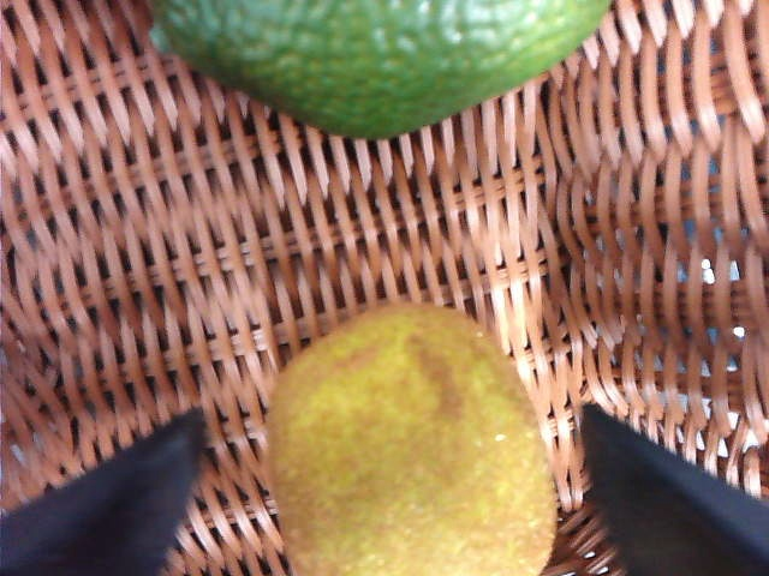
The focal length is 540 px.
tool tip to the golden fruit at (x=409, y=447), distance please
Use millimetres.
29 millimetres
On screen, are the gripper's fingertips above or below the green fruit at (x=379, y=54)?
below
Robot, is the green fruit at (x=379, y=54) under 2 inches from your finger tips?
no
